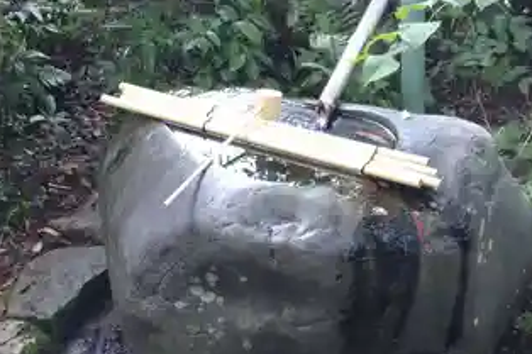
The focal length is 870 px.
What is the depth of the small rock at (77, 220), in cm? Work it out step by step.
Endpoints: (47, 225), (101, 225)
True span ≈ 24.6 cm
Span in the image = 101 − 47 = 54 px
Depth = focal length × true span ÷ span in the image = 870 × 24.6 ÷ 54 = 396.3 cm
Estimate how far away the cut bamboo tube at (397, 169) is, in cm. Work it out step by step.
Endpoints: (363, 168), (440, 181)
True span ≈ 23.7 cm
Span in the image = √((440 − 363)² + (181 − 168)²) = 78 px
Depth = focal length × true span ÷ span in the image = 870 × 23.7 ÷ 78 = 264.3 cm
